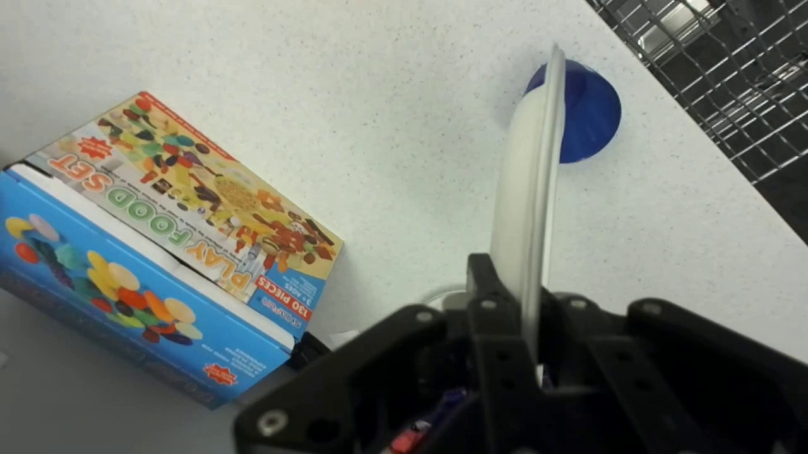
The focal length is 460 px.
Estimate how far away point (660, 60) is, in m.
0.678
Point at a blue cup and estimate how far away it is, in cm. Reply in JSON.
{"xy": [590, 93], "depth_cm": 35.7}
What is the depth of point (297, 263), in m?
0.508
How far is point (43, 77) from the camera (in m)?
0.512
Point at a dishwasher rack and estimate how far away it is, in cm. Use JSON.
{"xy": [719, 48], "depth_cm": 64.5}
